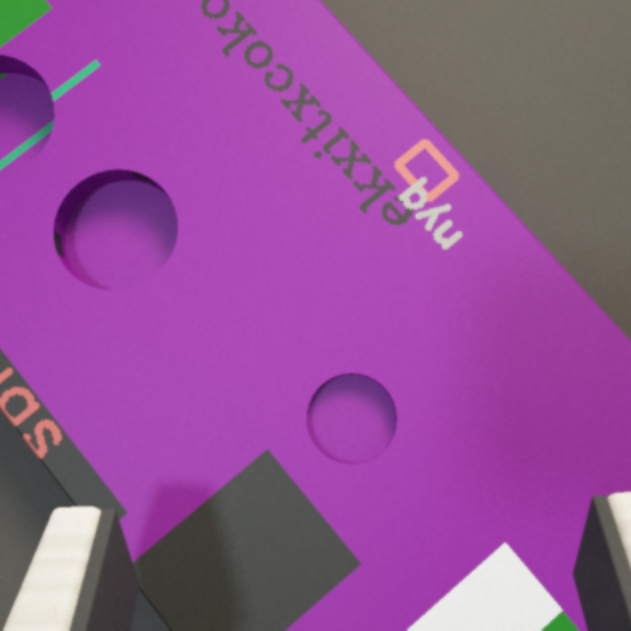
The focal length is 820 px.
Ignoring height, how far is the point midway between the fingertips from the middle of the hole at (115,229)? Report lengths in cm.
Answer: 7.5
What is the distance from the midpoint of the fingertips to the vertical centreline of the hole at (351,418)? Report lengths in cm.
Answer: 2.0
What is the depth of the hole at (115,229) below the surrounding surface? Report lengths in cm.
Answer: 0.7
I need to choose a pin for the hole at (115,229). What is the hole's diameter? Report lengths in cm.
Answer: 2.5
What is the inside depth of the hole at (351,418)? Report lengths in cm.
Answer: 0.3
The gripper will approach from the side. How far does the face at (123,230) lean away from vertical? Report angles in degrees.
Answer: 90
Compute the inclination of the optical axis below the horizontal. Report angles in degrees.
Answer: 81
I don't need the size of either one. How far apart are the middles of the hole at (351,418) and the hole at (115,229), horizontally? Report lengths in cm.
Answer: 6.1
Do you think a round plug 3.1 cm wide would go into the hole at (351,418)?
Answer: No.
